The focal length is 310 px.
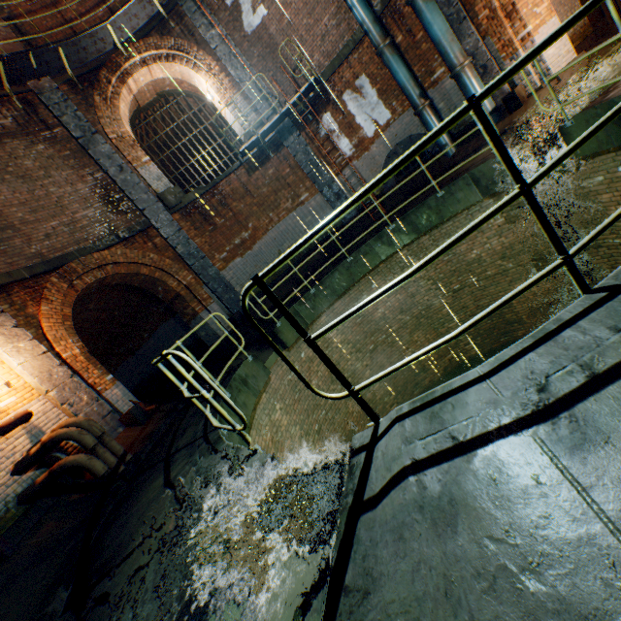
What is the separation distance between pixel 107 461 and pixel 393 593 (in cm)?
592

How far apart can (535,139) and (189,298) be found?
1016cm

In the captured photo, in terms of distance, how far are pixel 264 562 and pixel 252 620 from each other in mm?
419

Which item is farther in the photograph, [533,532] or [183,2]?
[183,2]

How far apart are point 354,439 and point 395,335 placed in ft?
26.0

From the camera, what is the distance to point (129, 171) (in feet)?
33.3

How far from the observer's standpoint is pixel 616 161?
5121mm

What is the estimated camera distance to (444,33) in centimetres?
805

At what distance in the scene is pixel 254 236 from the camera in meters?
11.7

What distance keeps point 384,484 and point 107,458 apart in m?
5.71

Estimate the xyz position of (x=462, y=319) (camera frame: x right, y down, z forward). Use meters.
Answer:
(4.62, 0.28, 9.44)

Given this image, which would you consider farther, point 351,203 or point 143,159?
point 143,159

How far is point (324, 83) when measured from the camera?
10367 millimetres

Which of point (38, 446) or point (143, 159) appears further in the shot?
point (143, 159)

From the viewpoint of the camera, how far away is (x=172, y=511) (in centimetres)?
303

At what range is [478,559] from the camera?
1073 mm

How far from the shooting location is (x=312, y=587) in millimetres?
1810

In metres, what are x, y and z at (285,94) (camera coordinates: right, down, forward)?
(-0.86, -7.50, 10.79)

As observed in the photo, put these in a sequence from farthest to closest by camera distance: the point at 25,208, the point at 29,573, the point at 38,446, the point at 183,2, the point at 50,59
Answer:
the point at 183,2
the point at 50,59
the point at 25,208
the point at 38,446
the point at 29,573

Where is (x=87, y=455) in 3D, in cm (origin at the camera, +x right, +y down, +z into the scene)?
(-369, 240, 514)

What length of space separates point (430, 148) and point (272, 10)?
6706 mm

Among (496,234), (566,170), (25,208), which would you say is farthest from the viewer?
(25,208)

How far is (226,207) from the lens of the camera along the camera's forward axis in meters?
11.4
